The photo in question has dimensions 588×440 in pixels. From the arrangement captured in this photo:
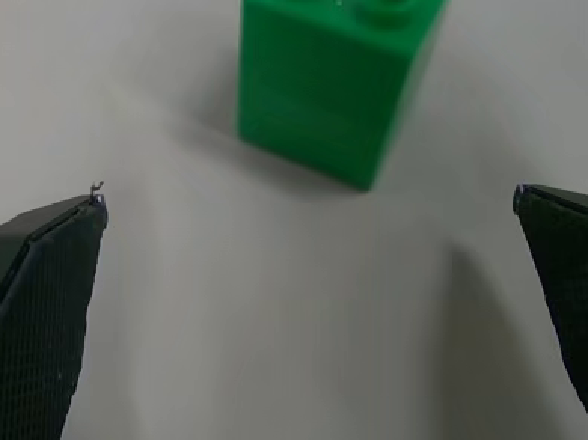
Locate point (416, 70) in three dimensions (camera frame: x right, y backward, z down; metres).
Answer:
(0.022, -0.107, -0.027)

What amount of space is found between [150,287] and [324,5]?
58mm

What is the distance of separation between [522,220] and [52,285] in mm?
72

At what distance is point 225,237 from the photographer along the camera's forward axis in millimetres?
114

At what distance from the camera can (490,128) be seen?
0.433 feet

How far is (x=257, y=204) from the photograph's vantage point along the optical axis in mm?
119

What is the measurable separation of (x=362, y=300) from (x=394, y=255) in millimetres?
12

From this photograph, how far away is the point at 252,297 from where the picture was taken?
107 mm

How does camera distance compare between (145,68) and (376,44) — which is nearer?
(376,44)

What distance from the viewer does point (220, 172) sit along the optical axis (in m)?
0.122

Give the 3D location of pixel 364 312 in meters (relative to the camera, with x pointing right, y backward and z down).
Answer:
(0.012, -0.107, 0.016)

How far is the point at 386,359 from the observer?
102 millimetres

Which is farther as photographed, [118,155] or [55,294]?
[118,155]

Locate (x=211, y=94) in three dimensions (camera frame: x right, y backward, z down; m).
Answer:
(-0.019, -0.134, -0.029)

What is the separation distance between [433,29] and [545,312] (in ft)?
0.176

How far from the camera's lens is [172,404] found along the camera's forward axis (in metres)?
0.095

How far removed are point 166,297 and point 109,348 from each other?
1.3 centimetres

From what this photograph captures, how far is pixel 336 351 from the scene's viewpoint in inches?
4.05

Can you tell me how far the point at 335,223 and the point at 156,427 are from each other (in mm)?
50

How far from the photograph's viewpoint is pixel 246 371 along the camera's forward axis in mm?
99

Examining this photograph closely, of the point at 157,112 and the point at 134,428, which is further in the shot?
the point at 157,112
